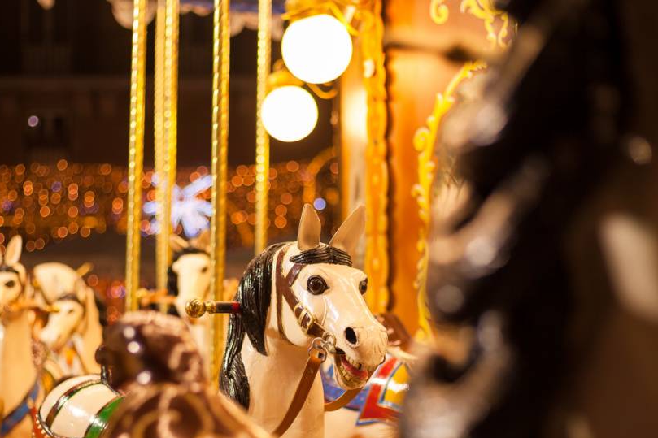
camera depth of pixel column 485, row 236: 1.74 meters
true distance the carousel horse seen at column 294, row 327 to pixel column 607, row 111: 1.20 meters
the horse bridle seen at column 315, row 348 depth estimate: 2.83 meters
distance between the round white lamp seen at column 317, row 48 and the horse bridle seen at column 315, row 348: 1.55 meters
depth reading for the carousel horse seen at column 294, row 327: 2.82 meters
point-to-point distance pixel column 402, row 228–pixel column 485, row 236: 2.60 meters
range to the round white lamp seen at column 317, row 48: 4.09 meters
